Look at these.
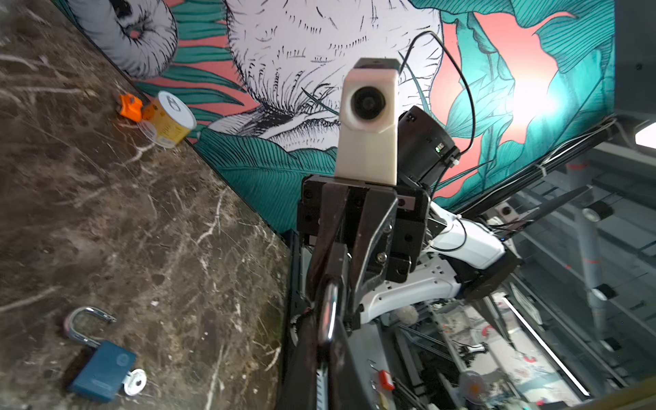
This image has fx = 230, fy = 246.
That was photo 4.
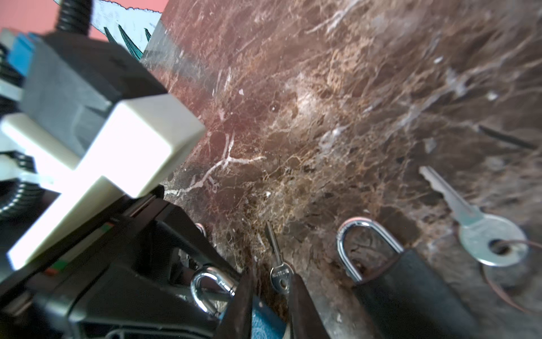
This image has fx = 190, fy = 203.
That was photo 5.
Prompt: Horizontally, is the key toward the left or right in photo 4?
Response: left

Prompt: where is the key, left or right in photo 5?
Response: right

